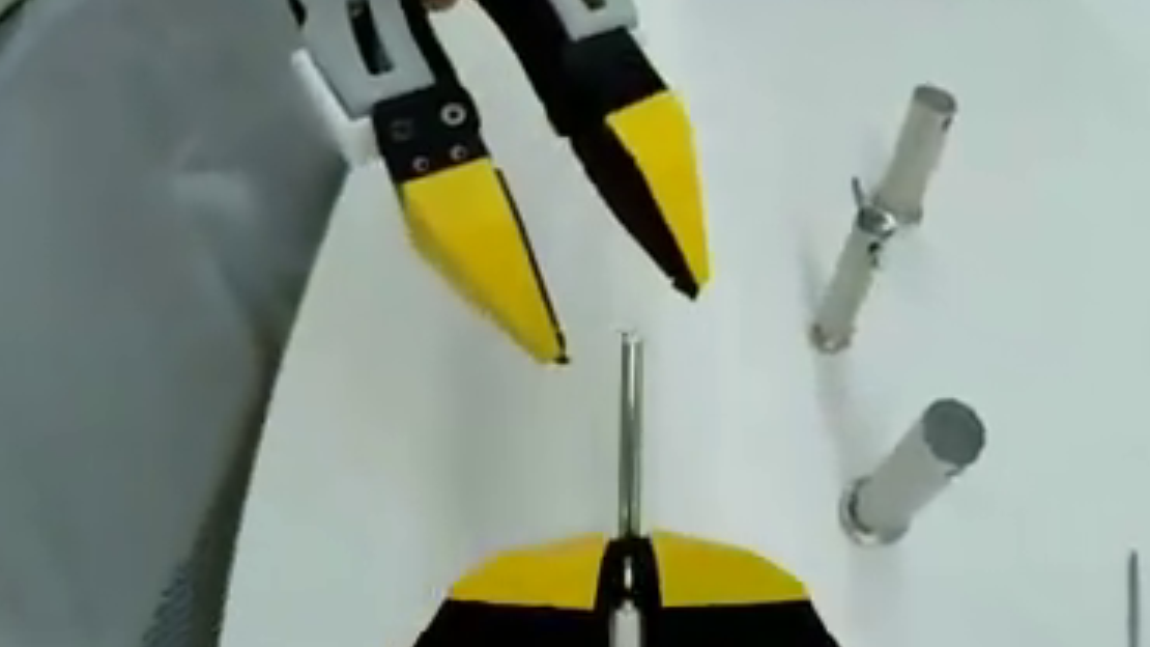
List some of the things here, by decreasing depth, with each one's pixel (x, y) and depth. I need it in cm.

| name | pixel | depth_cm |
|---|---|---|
| silver metal cylinder | [896, 203] | 27.3 |
| silver metal cylinder | [878, 508] | 17.6 |

